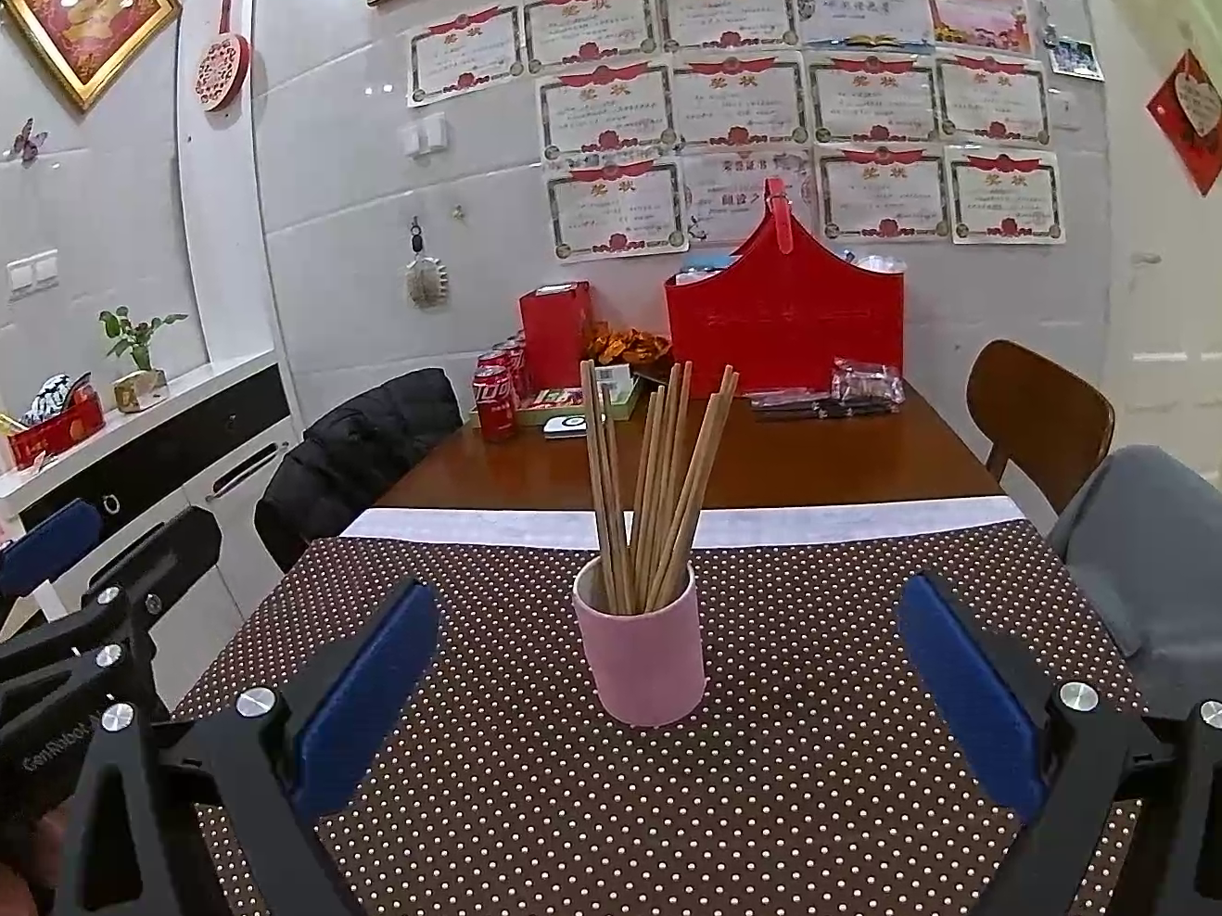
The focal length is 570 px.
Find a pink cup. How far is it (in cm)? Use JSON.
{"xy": [639, 645], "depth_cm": 33.9}
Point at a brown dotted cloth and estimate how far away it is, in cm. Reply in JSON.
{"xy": [667, 847], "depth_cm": 27.3}
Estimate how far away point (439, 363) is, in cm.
126.4
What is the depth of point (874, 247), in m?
1.065
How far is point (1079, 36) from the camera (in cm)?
80.6
